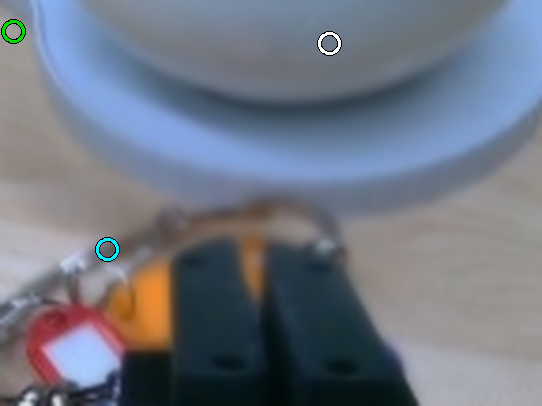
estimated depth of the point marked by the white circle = 18.8 centimeters.
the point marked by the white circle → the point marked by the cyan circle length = 7.9 centimeters.
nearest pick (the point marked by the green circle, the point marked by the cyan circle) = The point marked by the cyan circle.
